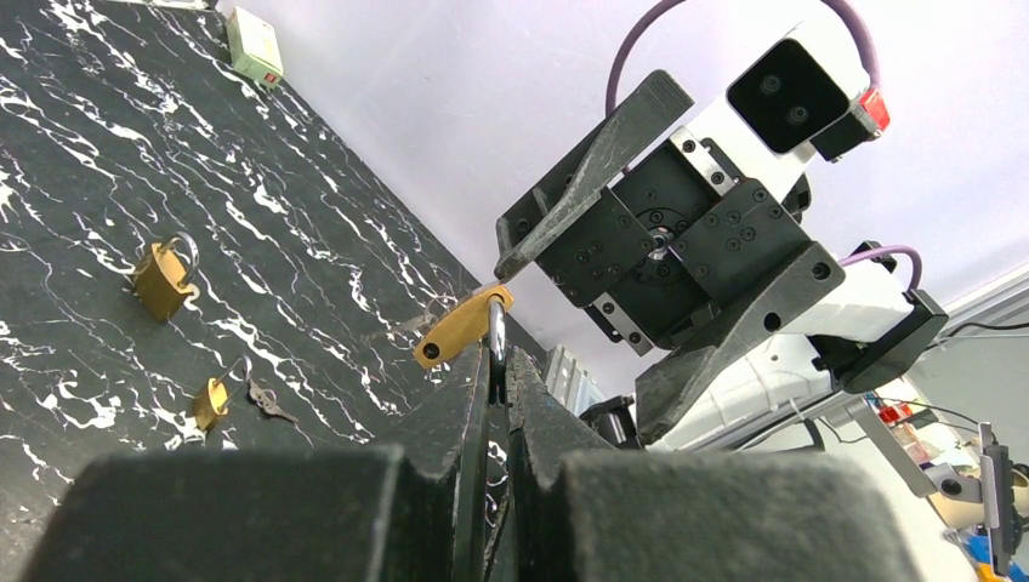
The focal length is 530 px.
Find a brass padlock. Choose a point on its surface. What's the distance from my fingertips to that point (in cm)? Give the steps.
Where the fingertips would meet: at (496, 358), depth ≈ 14.9 cm
Brass padlock: at (161, 278), depth ≈ 38.9 cm
Forward = object depth - fingertip depth = 38.9 - 14.9 = 24.0 cm
Right of the fingertips ≈ -25.4 cm
Down from the fingertips ≈ -3.1 cm
Total distance = √(forward² + right² + down²) = √(24.0² + (-25.4)² + (-3.1)²) = 35.1 cm
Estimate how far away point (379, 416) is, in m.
0.51
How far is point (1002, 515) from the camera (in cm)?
59.3
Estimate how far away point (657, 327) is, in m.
0.26
